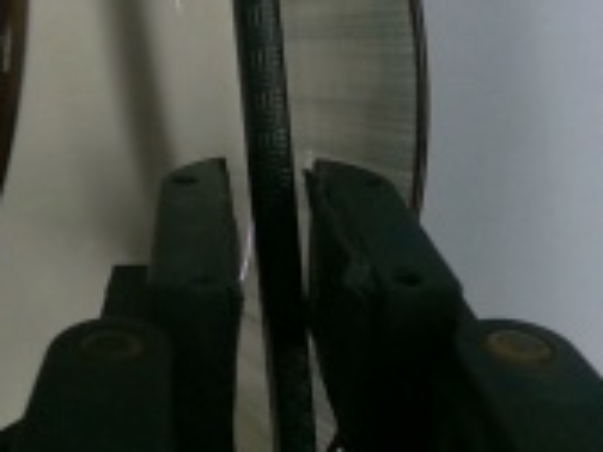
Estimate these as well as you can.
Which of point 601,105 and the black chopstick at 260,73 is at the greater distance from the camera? point 601,105
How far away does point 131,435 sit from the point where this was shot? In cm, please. approximately 5.7 centimeters
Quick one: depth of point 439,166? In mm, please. approximately 142 millimeters
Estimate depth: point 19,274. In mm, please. approximately 118 millimeters
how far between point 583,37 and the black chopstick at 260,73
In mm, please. approximately 80 millimeters
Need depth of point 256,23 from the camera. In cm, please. approximately 8.6 centimeters
